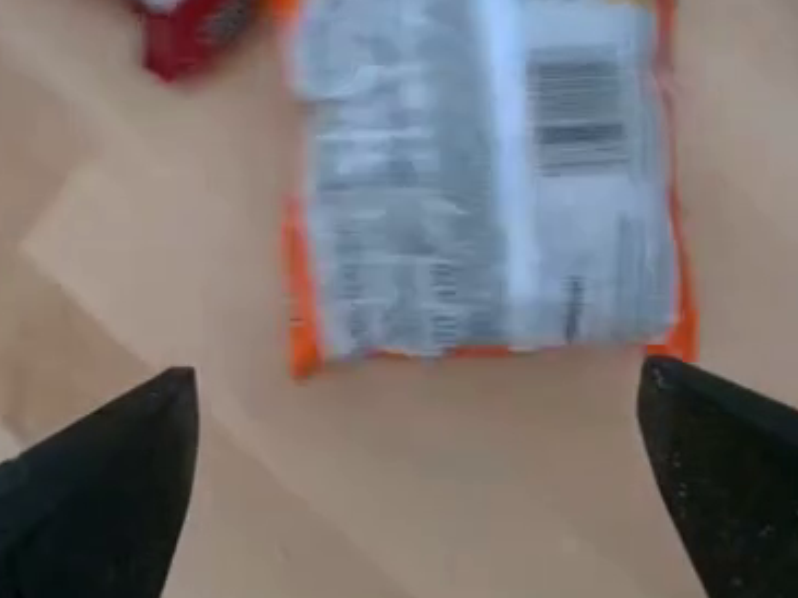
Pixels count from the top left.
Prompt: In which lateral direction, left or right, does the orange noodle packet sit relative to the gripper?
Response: right

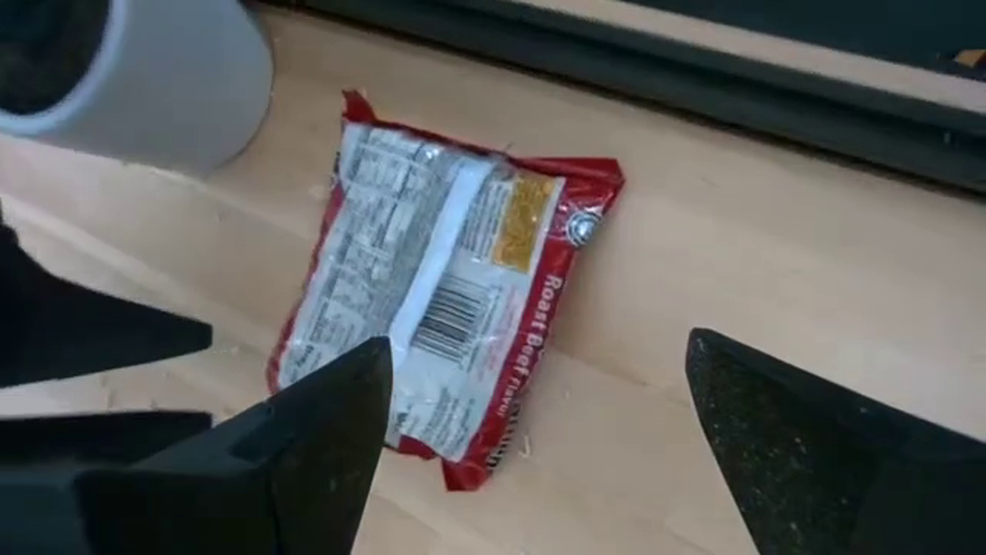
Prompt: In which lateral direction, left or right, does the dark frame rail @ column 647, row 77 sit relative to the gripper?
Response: right

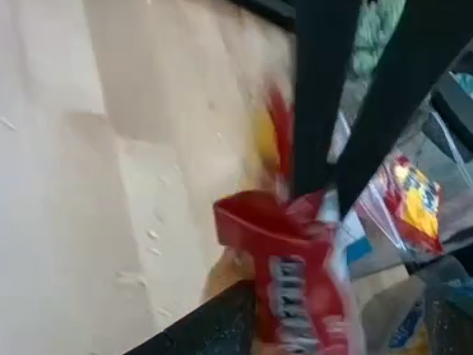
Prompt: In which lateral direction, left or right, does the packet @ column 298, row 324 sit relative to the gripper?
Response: left

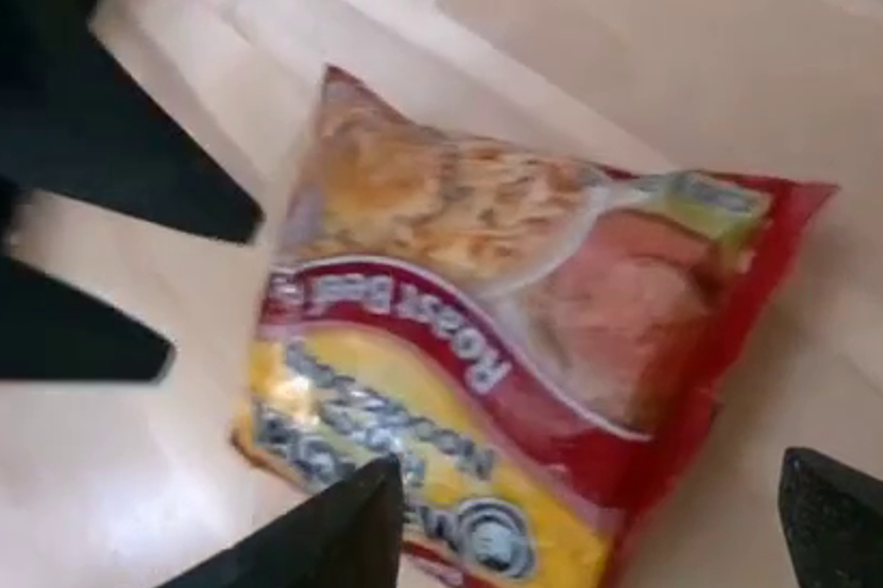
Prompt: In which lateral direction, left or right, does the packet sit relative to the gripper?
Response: left

